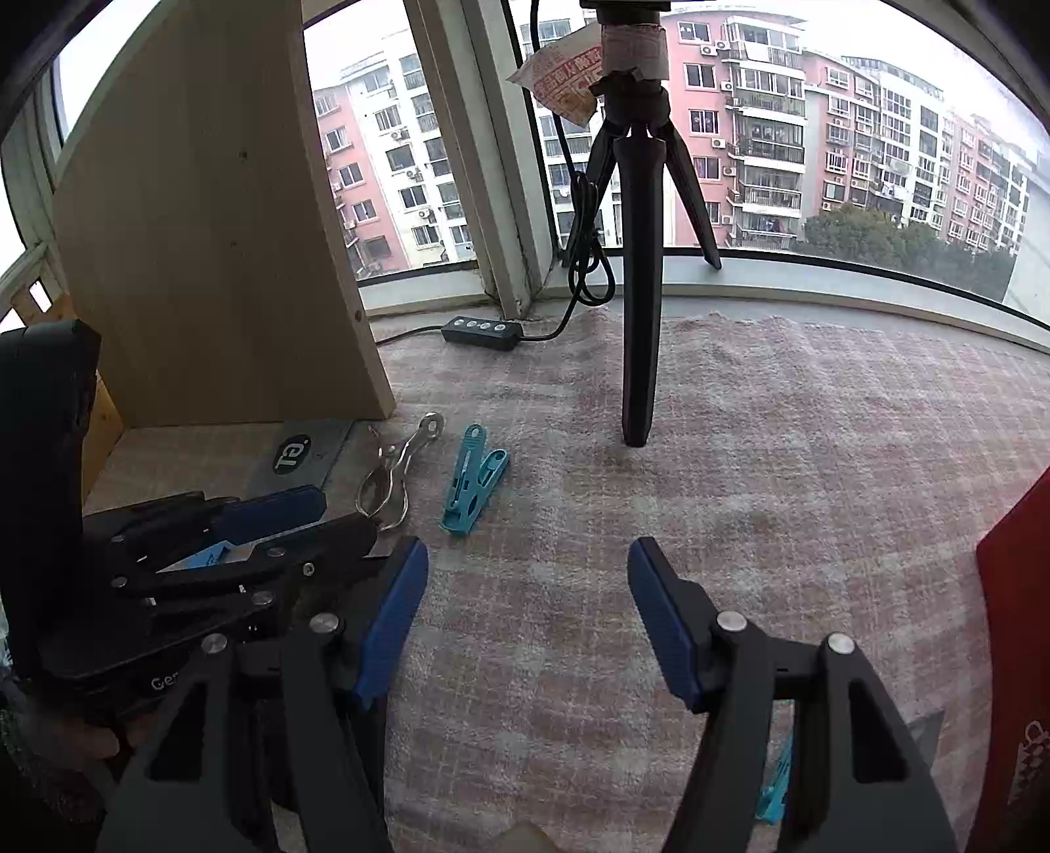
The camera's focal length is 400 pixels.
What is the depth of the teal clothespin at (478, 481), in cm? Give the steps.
Actual size ~ 2.3 cm
Edge pixels: (453, 475), (494, 486)
Size in pixels = sqrt((494 - 453)**2 + (486 - 475)**2) = 42 px
Depth = focal length * actual size / size in pixels = 400 * 2.3 / 42 = 21.9 cm
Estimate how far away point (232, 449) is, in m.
0.288
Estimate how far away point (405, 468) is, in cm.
23.5
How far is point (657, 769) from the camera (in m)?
0.111
